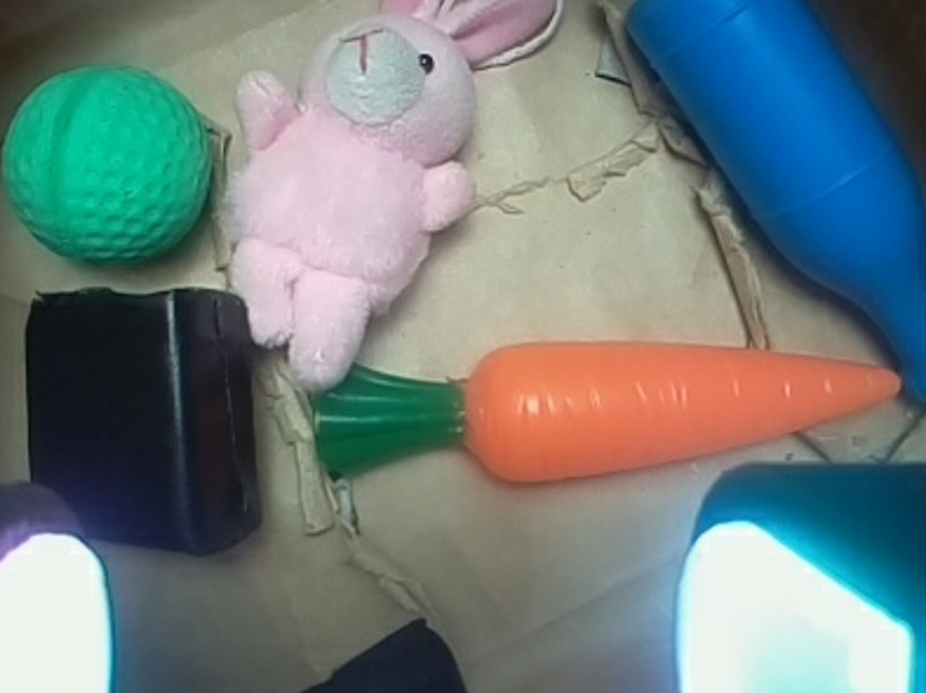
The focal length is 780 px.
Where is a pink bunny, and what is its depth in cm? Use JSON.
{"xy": [339, 200], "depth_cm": 15.5}
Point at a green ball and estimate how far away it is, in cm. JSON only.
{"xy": [109, 149], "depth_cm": 14.6}
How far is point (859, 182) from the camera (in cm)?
15.2
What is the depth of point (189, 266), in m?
0.17
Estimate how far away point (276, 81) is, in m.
0.16
